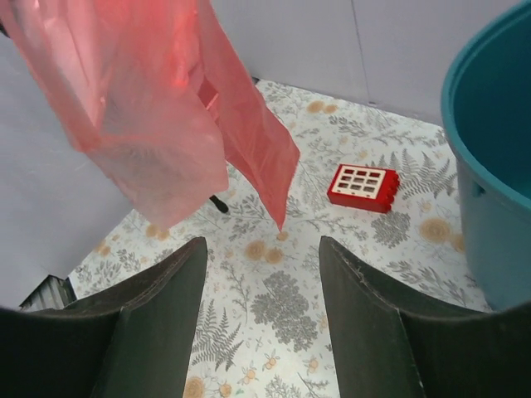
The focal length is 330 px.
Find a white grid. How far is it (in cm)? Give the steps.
Pixel: (358, 182)
Opposite edges: (337, 178), (380, 185)
Size in pixels = √((380 - 337)² + (185 - 178)²) = 44 px
True size ≈ 7.0 cm
Depth = focal length × true size / size in pixels = 330 × 7.0 / 44 = 52.5 cm
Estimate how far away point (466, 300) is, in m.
0.399
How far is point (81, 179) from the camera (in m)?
0.750
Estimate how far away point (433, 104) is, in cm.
55.3
